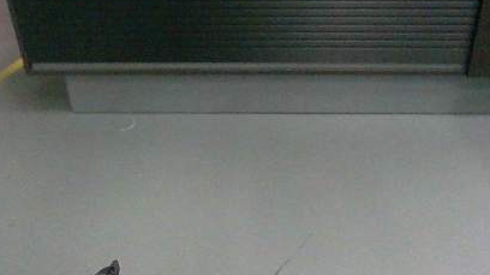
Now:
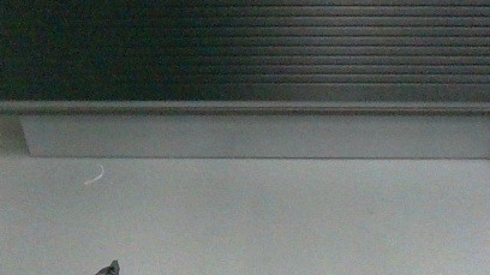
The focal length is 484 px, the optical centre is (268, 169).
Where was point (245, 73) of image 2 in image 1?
[253, 39]
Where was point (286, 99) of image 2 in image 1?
[286, 60]
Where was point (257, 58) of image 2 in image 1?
[262, 26]
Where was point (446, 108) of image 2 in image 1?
[415, 68]
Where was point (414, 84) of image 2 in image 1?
[390, 48]
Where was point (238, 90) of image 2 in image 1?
[247, 53]
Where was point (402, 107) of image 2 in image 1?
[380, 67]
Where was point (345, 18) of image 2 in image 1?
out of view
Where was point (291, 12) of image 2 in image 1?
out of view
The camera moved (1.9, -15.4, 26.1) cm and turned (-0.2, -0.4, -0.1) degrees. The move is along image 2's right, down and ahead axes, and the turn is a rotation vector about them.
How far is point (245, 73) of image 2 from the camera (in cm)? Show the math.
Same point in image 1: (253, 39)
Lens distortion: small
Corrected for the turn = (253, 39) rotated by (0.2, 0.4, 0.1) degrees = (257, 37)
Disparity in y = 37 - 73 = -36 px
Pixels from centre = 37 - 169 = -132 px
Depth = (focal length * move down - pixels from centre * move ahead) / disparity = (484 * (-15.4) - (-132) * 26.1) / (-36) = (-7453.6 - (-3445.2)) / (-36) = -4008.4 / (-36) = 111.3 cm
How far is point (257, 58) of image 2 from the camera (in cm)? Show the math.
Same point in image 1: (262, 26)
Lens distortion: small
Corrected for the turn = (262, 26) rotated by (0.2, 0.4, 0.1) degrees = (266, 24)
Disparity in y = 24 - 58 = -34 px
Pixels from centre = 24 - 169 = -145 px
Depth = (focal length * move down - pixels from centre * move ahead) / disparity = (484 * (-15.4) - (-145) * 26.1) / (-34) = (-7453.6 - (-3784.5)) / (-34) = -3669.1 / (-34) = 107.9 cm
